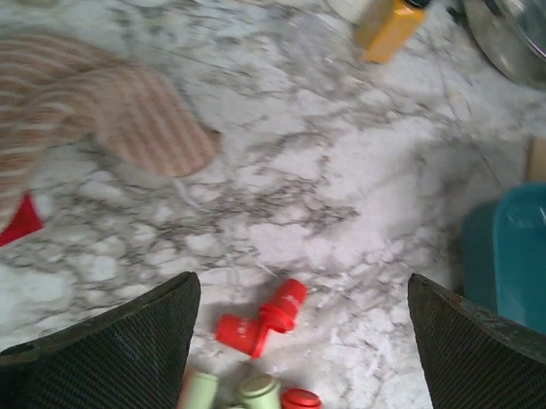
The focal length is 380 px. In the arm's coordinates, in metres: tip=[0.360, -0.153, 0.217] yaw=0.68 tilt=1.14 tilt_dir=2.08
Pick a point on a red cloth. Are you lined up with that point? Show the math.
Red cloth: at (26, 223)
Where the gripper would land if lowered vertically: (216, 306)
Gap right in the picture: about -0.155 m
Gap up in the picture: about 0.063 m
Picture right, in the arm's axes = (cos(yaw), sin(yaw)) = (cos(0.68), sin(0.68)) = (0.778, 0.629)
Picture up, in the arm's axes = (-sin(yaw), cos(yaw)) = (-0.629, 0.778)
Move = gap right * picture right + gap up * picture up = -0.155 * (0.778, 0.629) + 0.063 * (-0.629, 0.778) = (-0.160, -0.048) m
Goal = tip + move = (0.360, -0.153) + (-0.160, -0.048) = (0.200, -0.201) m
Distance to move = sqrt((-0.160)^2 + (-0.048)^2) = 0.167 m
Lined up (within 0.02 m)? 0.167 >= 0.02, so no
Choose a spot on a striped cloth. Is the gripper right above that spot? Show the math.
Striped cloth: at (63, 90)
Where the gripper would land if lowered vertically: (216, 306)
Gap right in the picture: about -0.120 m
Gap up in the picture: about 0.136 m
Picture right, in the arm's axes = (cos(yaw), sin(yaw)) = (cos(0.68), sin(0.68)) = (0.778, 0.629)
Picture up, in the arm's axes = (-sin(yaw), cos(yaw)) = (-0.629, 0.778)
Move = gap right * picture right + gap up * picture up = -0.120 * (0.778, 0.629) + 0.136 * (-0.629, 0.778) = (-0.179, 0.030) m
Goal = tip + move = (0.360, -0.153) + (-0.179, 0.030) = (0.181, -0.123) m
Distance to move = sqrt((-0.179)^2 + 0.030^2) = 0.181 m
Lined up (within 0.02 m)? 0.181 >= 0.02, so no
